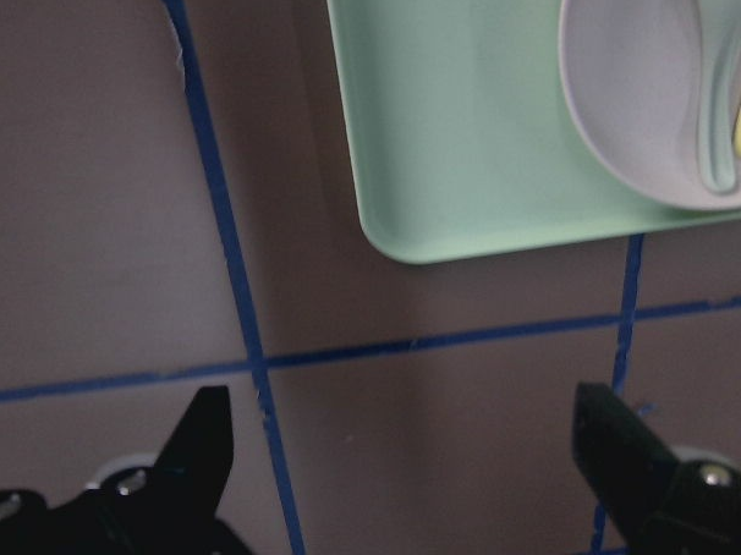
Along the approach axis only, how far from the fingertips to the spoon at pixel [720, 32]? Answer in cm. Around 15.7 centimetres
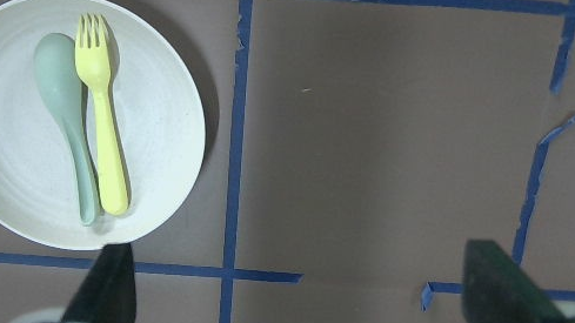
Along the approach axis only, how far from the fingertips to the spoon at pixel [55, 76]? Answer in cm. Around 25.0 centimetres
